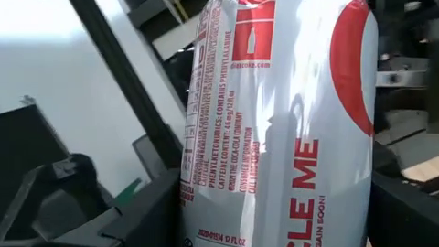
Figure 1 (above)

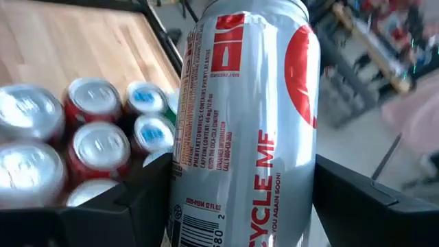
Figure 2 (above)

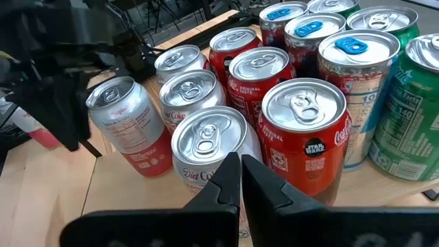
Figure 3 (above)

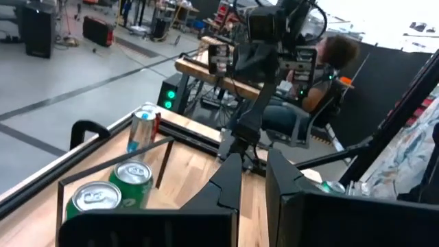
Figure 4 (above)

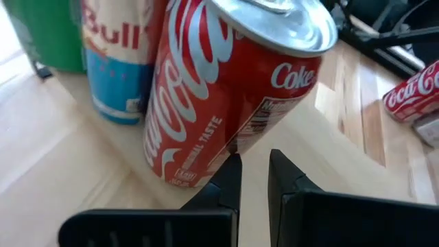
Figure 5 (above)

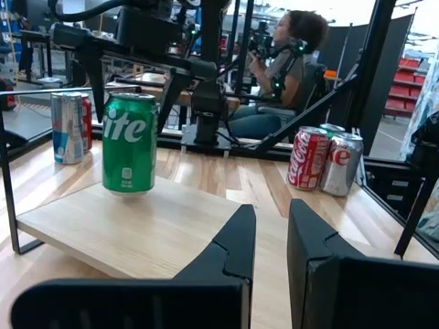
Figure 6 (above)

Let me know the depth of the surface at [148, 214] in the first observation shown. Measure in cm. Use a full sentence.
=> Measured from the camera, the surface at [148, 214] in the first observation shown is 7.4 cm away.
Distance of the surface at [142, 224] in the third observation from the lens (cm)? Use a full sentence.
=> The surface at [142, 224] in the third observation appears at a camera distance of 3.4 cm.
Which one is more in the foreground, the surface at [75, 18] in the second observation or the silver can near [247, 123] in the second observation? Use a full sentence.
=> For the surface at [75, 18] in the second observation versus the silver can near [247, 123] in the second observation, closer to the camera is the silver can near [247, 123] in the second observation.
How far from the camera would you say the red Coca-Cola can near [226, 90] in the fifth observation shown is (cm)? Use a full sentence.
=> The red Coca-Cola can near [226, 90] in the fifth observation shown appears at a camera distance of 7.7 cm.
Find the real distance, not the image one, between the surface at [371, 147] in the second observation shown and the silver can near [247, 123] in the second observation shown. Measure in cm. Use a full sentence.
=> A straight line from the surface at [371, 147] in the second observation shown to the silver can near [247, 123] in the second observation shown would be 366.1 cm long.
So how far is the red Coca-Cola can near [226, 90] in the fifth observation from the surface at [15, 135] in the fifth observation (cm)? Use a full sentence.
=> The surface at [15, 135] in the fifth observation lies at a distance from the red Coca-Cola can near [226, 90] in the fifth observation of about 19.1 cm.
